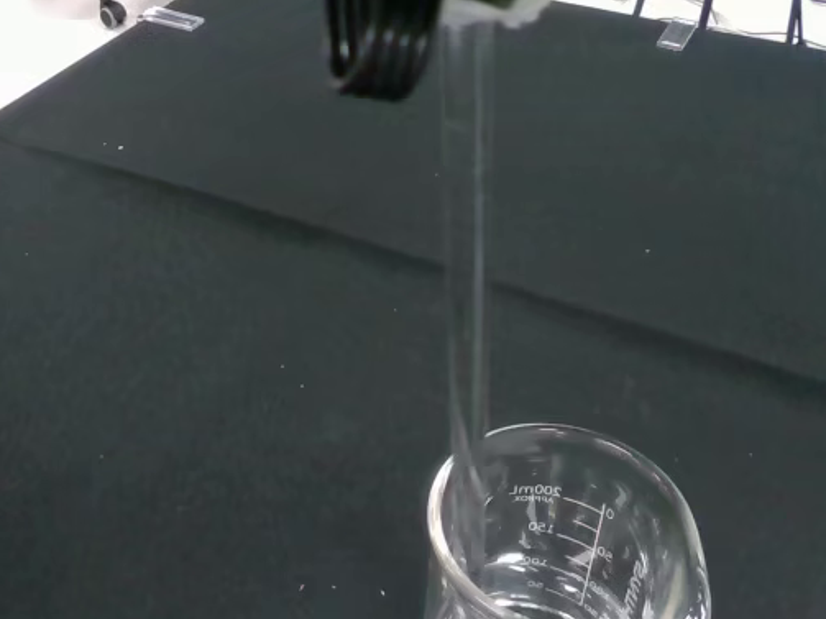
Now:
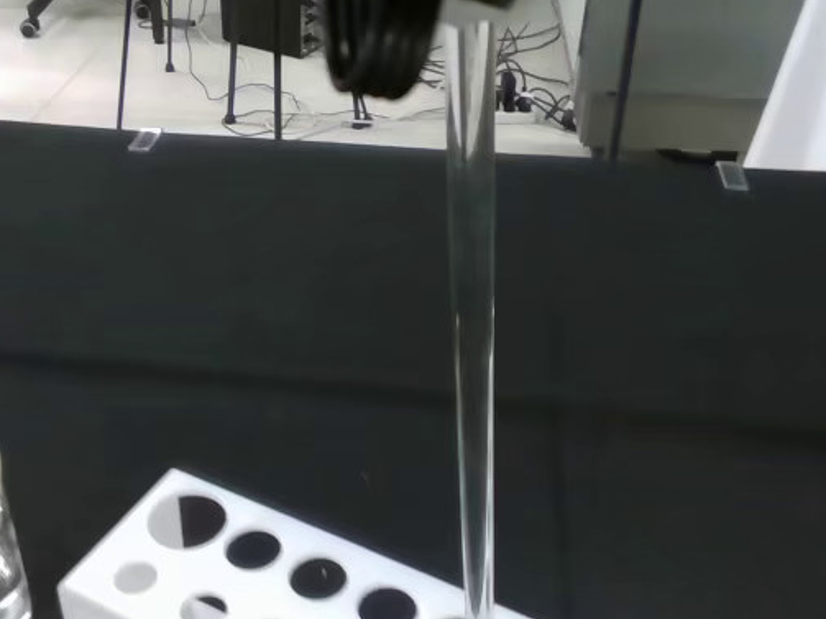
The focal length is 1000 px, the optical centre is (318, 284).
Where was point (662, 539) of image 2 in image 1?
out of view
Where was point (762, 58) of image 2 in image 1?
out of view
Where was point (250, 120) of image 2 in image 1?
hidden
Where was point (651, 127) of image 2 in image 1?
out of view
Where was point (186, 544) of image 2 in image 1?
out of view
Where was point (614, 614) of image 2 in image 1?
out of view
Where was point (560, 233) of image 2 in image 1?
out of view
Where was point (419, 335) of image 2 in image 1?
out of view
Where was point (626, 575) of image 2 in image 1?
out of view
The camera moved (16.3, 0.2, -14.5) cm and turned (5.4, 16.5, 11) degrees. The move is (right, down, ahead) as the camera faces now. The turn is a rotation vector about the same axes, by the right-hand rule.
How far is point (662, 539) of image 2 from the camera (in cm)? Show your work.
Same point in image 1: out of view, so can't triangulate
Depth by eye ≈ 50.8 cm
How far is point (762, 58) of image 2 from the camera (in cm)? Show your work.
Same point in image 1: out of view, so can't triangulate
Depth by eye ≈ 209.9 cm
